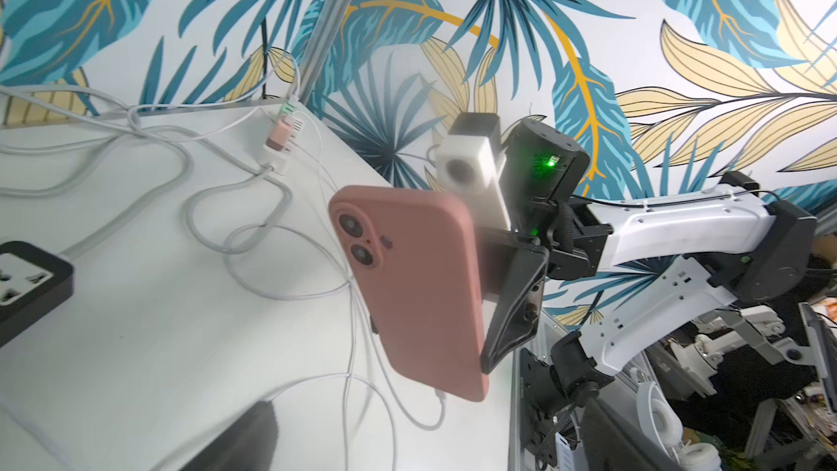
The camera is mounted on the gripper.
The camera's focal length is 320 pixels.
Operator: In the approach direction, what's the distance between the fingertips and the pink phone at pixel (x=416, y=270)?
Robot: roughly 0.073 m
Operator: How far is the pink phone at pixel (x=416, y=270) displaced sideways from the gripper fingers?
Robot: 0.006 m to the left
